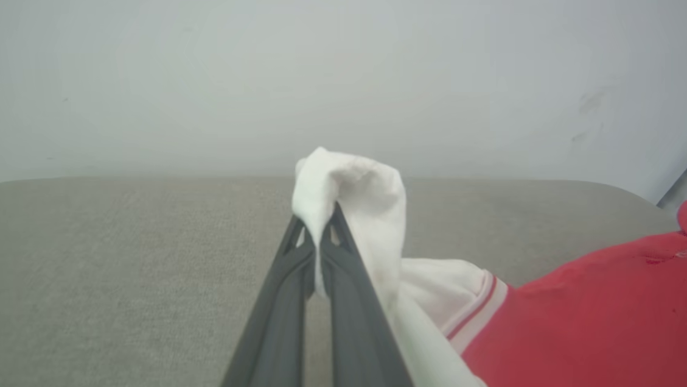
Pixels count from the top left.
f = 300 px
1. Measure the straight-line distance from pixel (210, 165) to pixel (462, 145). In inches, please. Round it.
About 21 inches, straight-line.
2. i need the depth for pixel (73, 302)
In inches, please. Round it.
Maybe 9 inches.
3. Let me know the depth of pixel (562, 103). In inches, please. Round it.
25 inches, roughly.
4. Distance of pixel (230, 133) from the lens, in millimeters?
Approximately 536 millimeters.
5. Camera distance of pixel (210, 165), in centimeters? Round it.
Estimated at 56 centimeters.
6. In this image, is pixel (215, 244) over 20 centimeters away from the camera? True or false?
True.
